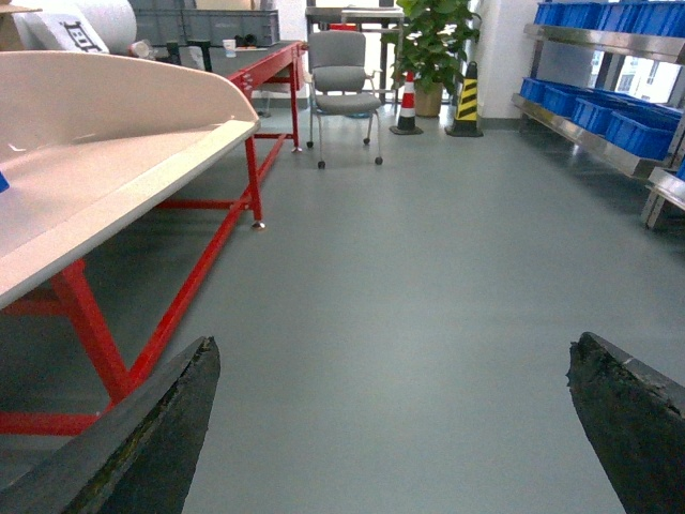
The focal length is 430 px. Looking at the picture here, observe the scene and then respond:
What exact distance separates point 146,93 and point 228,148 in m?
0.071

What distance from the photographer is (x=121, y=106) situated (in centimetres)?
30.3

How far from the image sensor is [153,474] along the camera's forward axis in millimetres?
69

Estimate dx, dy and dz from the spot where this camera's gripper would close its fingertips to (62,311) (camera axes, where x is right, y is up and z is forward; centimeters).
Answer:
(-61.1, -7.0, 79.9)

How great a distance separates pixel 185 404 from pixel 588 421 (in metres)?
0.082

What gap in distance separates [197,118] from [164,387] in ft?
0.887

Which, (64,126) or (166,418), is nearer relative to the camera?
(166,418)

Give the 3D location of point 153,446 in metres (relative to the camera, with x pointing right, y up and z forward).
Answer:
(-0.032, -0.029, 0.069)

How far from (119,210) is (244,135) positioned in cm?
15.7

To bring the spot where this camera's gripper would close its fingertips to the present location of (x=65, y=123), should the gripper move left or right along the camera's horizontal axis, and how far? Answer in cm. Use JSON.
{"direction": "left", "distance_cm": 20.6}

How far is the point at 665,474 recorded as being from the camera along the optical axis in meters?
0.073

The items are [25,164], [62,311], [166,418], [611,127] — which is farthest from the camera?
[611,127]

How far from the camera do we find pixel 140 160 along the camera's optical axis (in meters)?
0.282

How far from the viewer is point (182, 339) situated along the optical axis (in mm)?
1657

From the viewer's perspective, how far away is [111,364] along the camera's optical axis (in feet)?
3.348

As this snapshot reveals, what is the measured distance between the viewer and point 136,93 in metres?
0.302

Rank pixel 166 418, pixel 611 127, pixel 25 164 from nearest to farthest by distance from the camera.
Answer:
1. pixel 166 418
2. pixel 25 164
3. pixel 611 127

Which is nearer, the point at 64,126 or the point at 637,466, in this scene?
the point at 637,466

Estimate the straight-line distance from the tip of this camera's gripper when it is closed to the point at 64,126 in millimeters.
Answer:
310

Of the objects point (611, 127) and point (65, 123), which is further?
point (611, 127)

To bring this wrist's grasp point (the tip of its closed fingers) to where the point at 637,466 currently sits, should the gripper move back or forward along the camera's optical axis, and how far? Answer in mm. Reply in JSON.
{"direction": "back", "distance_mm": 23}

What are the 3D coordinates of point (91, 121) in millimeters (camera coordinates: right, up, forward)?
(-182, 103, 303)

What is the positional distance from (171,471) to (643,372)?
98mm

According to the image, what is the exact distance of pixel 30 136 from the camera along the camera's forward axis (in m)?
0.290

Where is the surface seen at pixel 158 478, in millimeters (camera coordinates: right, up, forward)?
(-31, -35, 71)

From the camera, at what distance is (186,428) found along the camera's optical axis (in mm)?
79

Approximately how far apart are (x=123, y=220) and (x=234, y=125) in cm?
11.7
